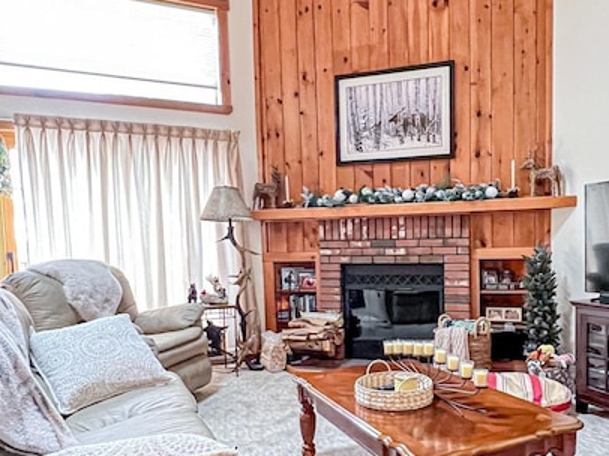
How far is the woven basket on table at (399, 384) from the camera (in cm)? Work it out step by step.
Opposite edges: (354, 385), (434, 390)
Actual size ≈ 30.6 cm
Size in pixels = √((434 − 354)² + (390 − 385)²) = 80 px
Focal length ≈ 580 px
Distance = focal length × actual size / size in pixels = 580 × 30.6 / 80 = 221.8 cm
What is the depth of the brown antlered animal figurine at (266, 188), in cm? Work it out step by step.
Opposite edges: (272, 167), (272, 208)
Actual size ≈ 36.8 cm
Size in pixels = 208 − 167 = 41 px
Distance = focal length × actual size / size in pixels = 580 × 36.8 / 41 = 520.6 cm
